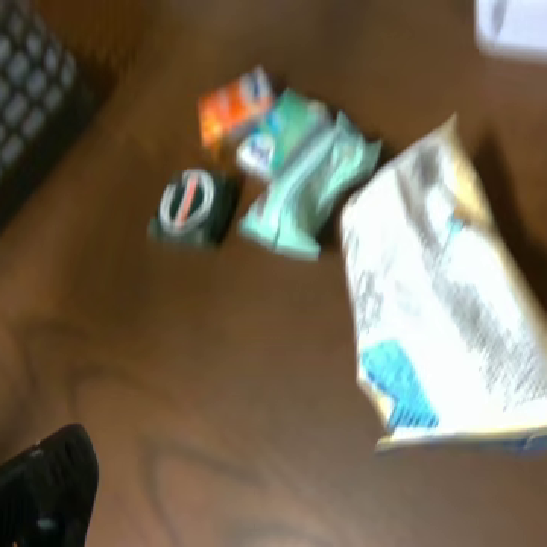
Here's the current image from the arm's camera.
Q: How far is the packet @ <470, 374> in front of your fingers, counting only the direction they point, in inches?
A: 5.5
Q: How far left or right of the fingertips is the packet @ <470, 374>, in inches?
A: right 2.9
